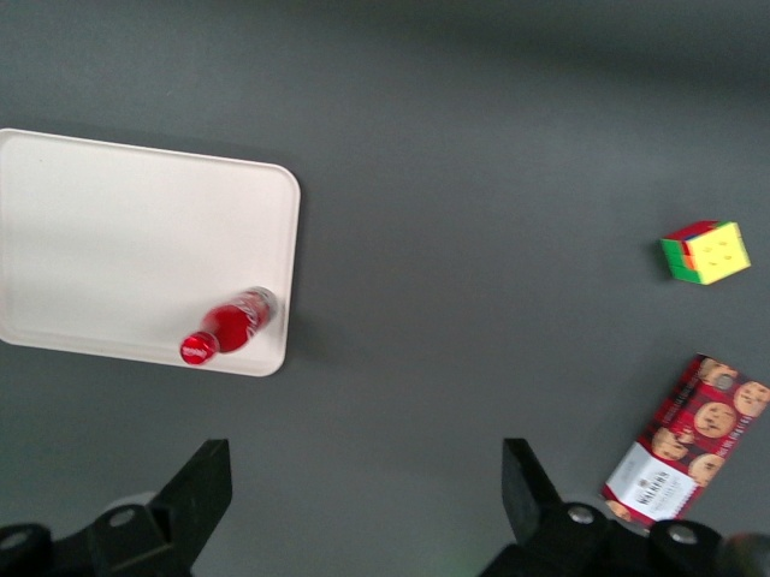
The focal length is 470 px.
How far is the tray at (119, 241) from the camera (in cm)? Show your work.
Physical span ≈ 26.7 cm
Edges: (127, 358), (155, 150)
Span in the image = √((155 − 127)² + (358 − 150)²) = 210 px
Distance = focal length × physical span / span in the image = 470 × 26.7 / 210 = 59.8 cm
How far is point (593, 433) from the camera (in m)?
0.623
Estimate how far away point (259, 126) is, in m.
0.550
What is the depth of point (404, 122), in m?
0.550
